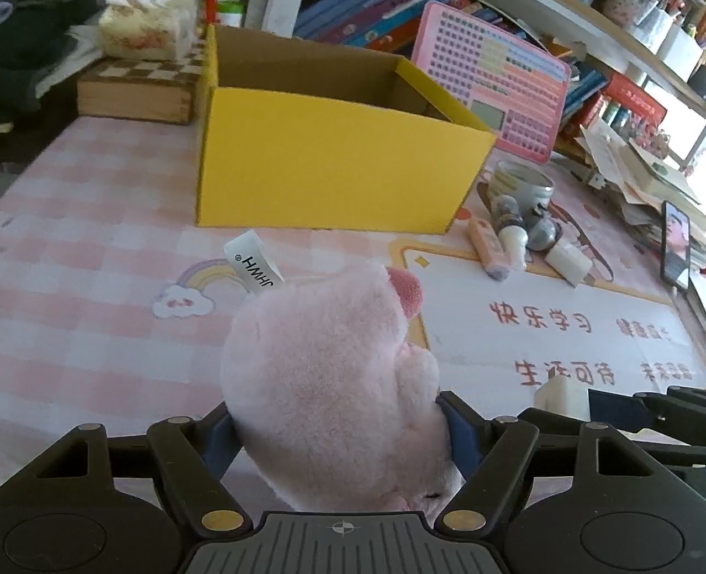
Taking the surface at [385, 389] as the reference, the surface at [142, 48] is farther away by 288 mm.
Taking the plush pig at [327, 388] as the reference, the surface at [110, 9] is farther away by 255 mm.
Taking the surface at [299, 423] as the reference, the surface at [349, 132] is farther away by 182 mm.
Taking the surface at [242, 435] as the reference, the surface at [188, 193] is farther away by 226 mm.
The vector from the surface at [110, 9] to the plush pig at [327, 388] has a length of 547 mm.
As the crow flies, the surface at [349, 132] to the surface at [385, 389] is 227 mm.
